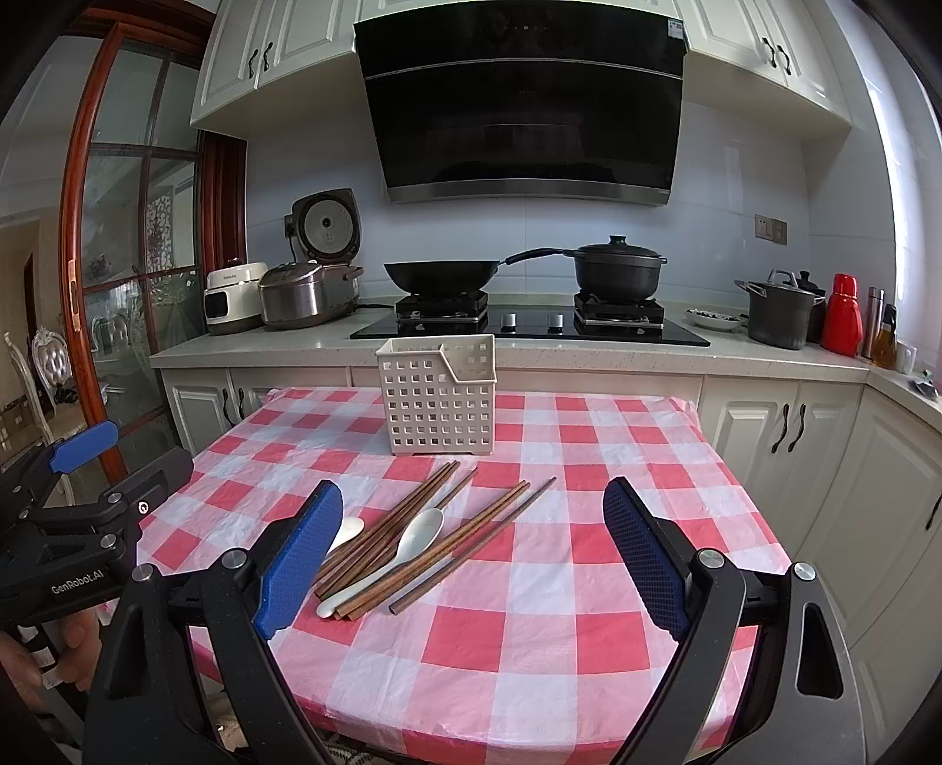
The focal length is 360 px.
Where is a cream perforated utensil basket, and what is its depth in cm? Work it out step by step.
Position in the image: (439, 401)
Edges: (435, 336), (440, 454)
Span in pixels = √((440 − 435)² + (454 − 336)²) = 118 px
Physical span ≈ 16.5 cm
Depth = focal length × physical span ÷ span in pixels = 360 × 16.5 ÷ 118 = 50.3 cm
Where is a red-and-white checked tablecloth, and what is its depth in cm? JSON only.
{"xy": [589, 471], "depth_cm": 44.0}
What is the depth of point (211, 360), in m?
0.787
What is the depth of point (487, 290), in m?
1.228
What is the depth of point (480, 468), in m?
0.459
